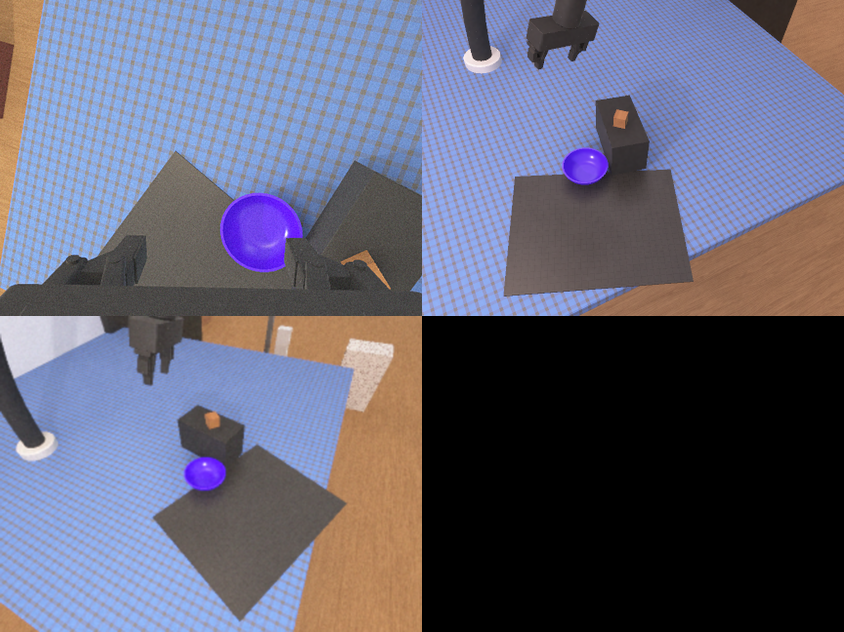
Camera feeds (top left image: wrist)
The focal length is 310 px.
Measured along the approach axis, the fingertips are short of the bowl by 0.215 m.
With the gripper as reference, the box at pixel (373, 225) sits to the right.
To bring the tool in line with the bowl, nudge it right.
The box at pixel (373, 225) appears at a camera distance of 0.258 m.
